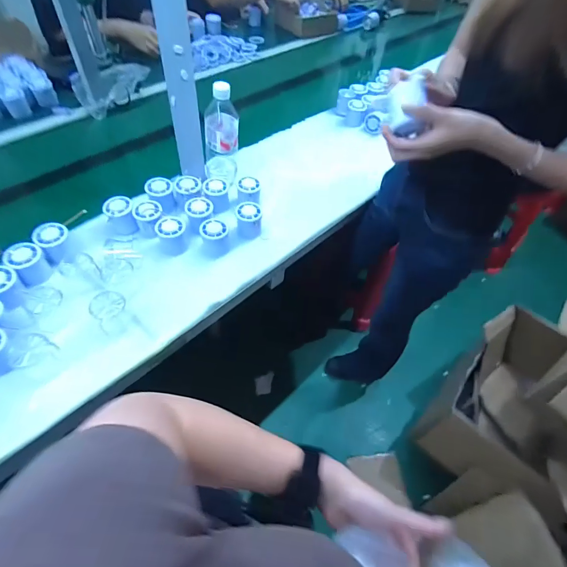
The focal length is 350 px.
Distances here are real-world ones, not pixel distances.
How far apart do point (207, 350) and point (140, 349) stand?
0.381 m

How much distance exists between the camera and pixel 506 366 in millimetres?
1319

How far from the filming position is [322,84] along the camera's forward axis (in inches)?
71.01

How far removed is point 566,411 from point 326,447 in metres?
0.767

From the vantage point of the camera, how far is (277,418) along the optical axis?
132.7 centimetres

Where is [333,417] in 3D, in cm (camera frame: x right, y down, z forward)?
(19.0, 51.0, 133.2)

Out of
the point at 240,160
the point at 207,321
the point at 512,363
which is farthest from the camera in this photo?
the point at 512,363

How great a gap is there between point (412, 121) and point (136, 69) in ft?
3.149

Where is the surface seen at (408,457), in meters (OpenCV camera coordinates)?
(0.443, 0.619, 1.245)

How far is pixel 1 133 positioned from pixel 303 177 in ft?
2.782

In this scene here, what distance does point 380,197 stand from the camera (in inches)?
33.42

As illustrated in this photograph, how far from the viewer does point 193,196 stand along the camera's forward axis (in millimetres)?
755

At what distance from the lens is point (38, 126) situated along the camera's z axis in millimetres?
994

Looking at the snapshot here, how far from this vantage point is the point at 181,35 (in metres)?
0.617

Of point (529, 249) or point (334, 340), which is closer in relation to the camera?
point (334, 340)

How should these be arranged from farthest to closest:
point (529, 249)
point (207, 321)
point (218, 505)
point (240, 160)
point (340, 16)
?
point (529, 249)
point (340, 16)
point (240, 160)
point (207, 321)
point (218, 505)

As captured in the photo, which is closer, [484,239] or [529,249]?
[484,239]

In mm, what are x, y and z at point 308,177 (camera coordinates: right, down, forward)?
(77, -330, 1098)

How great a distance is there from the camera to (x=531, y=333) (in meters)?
1.230

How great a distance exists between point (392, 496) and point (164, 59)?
1.404m

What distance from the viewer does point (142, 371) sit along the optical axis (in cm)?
58.3

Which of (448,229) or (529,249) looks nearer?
(448,229)

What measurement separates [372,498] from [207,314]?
41.4 centimetres
